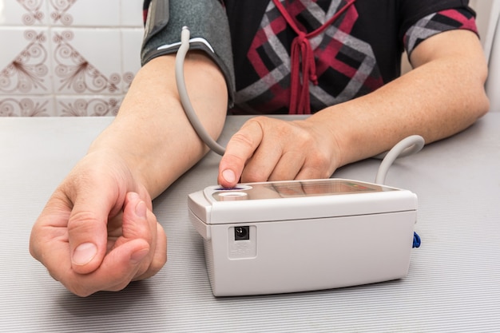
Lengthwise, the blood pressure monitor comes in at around 14.0 cm.
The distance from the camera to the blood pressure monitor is 49.1 cm.
